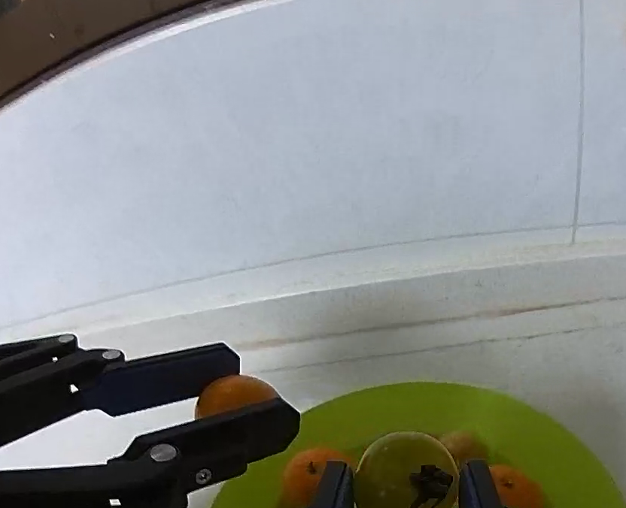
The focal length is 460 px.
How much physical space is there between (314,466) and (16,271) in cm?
33.0

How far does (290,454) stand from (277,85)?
0.222 m

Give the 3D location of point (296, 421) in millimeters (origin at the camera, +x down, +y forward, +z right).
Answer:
(52, 140, -6)

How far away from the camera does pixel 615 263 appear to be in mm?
300

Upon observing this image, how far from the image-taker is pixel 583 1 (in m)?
0.226

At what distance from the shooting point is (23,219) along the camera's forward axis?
340 mm

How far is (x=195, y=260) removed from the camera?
0.350 metres

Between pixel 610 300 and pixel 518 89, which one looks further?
pixel 610 300

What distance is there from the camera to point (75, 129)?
0.988 ft

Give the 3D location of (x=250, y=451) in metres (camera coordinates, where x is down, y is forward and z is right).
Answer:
(0.057, 0.128, -0.020)

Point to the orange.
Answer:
[238, 394]

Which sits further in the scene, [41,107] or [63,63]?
[63,63]

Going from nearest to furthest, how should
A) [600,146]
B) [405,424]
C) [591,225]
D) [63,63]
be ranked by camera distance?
[405,424] < [600,146] < [591,225] < [63,63]

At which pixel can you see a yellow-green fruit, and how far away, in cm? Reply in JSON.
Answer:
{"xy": [405, 484], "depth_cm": 10.3}

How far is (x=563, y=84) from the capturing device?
25.7 cm

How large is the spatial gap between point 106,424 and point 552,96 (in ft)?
1.329

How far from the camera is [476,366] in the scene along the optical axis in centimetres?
29.3

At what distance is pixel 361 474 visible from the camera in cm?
11.1

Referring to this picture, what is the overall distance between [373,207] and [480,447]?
17.3 centimetres
